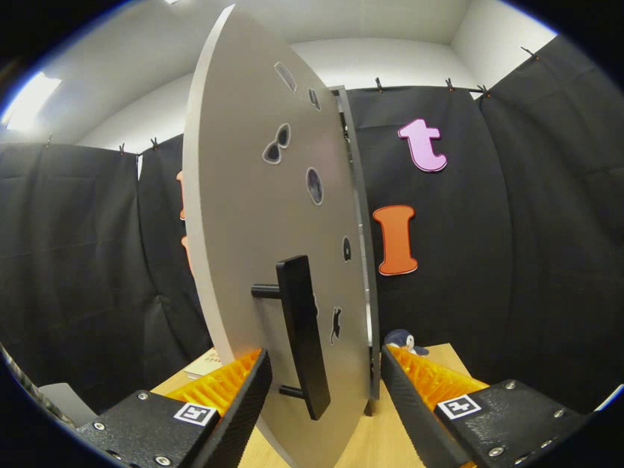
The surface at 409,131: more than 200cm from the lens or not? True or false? false
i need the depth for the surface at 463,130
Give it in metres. Somewhere near 0.924m.
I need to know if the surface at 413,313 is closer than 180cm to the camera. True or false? true
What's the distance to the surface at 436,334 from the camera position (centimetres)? 93.8cm.
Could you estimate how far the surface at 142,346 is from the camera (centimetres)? 99.4cm.
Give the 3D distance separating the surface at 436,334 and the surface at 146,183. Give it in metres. Approximately 1.796m.
